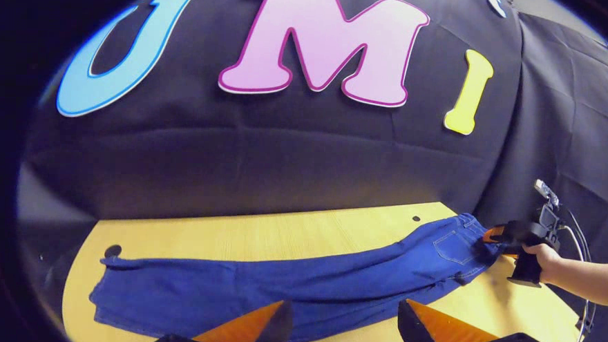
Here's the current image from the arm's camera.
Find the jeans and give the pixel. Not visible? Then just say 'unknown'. (293, 281)
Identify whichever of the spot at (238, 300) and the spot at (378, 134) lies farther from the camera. The spot at (378, 134).
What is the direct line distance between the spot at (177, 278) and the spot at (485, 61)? Approximately 0.94 m.
